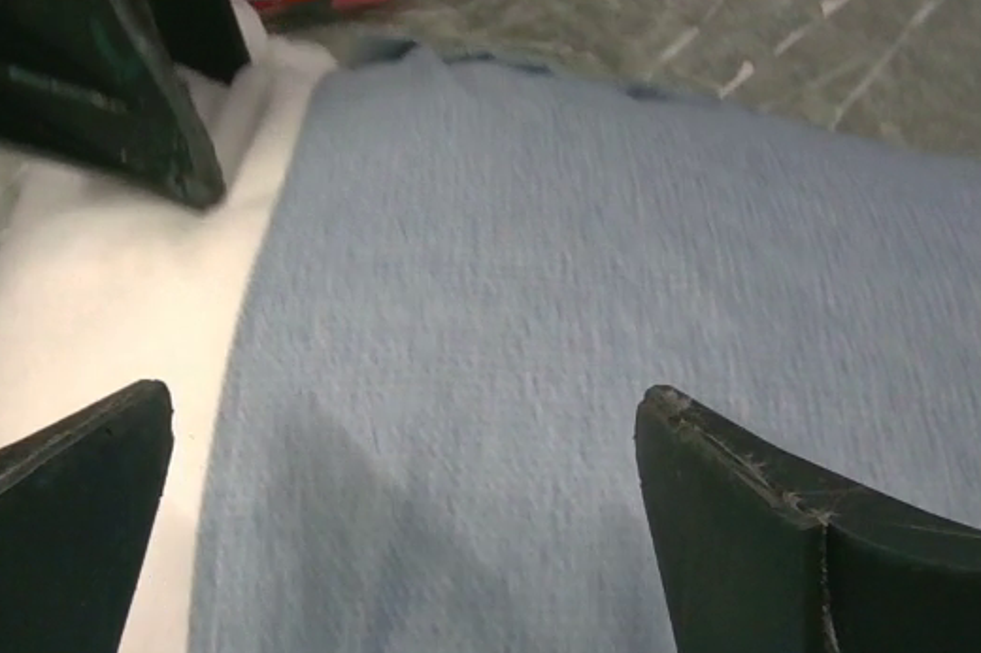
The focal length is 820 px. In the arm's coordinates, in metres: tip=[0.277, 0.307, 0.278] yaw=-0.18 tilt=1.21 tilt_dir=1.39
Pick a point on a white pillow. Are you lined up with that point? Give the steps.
White pillow: pixel (117, 280)
Going straight down, the gripper lands at: (409, 433)
Error right in the image ~ -0.082 m
Error up in the image ~ 0.047 m
Image right, in the arm's axes = (cos(yaw), sin(yaw)) = (cos(-0.18), sin(-0.18)) = (0.984, -0.179)
Image up, in the arm's axes = (-sin(yaw), cos(yaw)) = (0.179, 0.984)
Move = error right * image right + error up * image up = -0.082 * (0.984, -0.179) + 0.047 * (0.179, 0.984) = (-0.072, 0.061) m
Target = tip + move = (0.277, 0.307) + (-0.072, 0.061) = (0.205, 0.368) m
Distance to move = sqrt((-0.072)**2 + 0.061**2) = 0.094 m
Lined up (within 0.02 m)? 0.094 >= 0.02, so no
